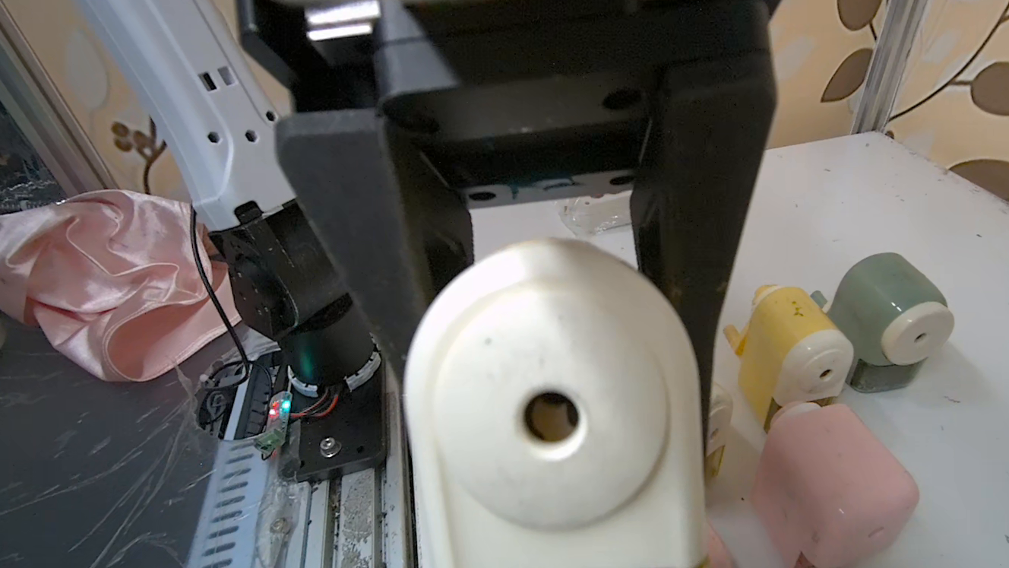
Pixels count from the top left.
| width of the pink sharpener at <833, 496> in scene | 80 millimetres |
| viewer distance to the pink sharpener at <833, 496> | 255 millimetres |
